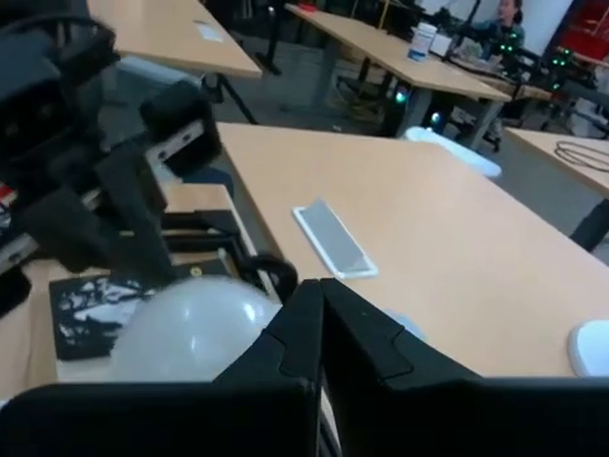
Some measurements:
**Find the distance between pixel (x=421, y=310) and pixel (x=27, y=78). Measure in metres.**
approx. 0.553 m

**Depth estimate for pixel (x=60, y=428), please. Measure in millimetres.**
approx. 33 mm

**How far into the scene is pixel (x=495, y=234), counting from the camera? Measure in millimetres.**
approx. 889 mm

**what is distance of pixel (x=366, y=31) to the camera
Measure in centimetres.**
approx. 314.8 cm

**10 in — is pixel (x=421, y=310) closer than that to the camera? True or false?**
false

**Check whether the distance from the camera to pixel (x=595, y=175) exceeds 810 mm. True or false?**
true

